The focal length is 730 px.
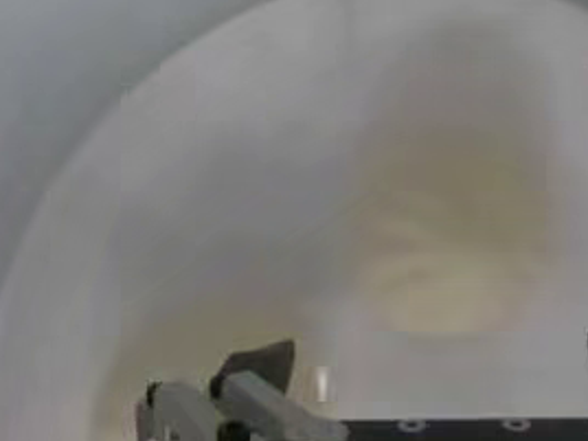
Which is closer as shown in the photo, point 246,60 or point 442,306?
point 246,60

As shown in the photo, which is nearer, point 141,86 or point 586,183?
point 141,86

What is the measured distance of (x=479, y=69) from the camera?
262 millimetres

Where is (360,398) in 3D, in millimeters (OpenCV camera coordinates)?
(26, 68, 279)

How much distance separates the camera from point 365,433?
160mm

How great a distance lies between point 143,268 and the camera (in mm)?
264

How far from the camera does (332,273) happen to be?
0.274 meters

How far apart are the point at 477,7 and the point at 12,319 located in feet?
0.626

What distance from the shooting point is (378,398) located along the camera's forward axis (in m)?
0.280

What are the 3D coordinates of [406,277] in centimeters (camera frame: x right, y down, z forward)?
(4.4, 2.2, 27.7)

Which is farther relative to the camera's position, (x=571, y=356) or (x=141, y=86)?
(x=571, y=356)

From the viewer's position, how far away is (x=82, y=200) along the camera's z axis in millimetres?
254

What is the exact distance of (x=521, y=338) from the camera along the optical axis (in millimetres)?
284

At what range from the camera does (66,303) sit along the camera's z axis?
26.0 centimetres

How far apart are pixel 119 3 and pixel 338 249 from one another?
118mm

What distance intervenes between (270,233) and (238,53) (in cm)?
6.6

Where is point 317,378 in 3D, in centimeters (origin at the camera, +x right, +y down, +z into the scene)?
(1.0, 5.9, 27.7)

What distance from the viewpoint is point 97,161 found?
9.89 inches

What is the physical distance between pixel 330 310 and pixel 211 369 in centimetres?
4.7

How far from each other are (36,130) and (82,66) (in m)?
0.027

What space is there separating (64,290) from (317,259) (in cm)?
8.6
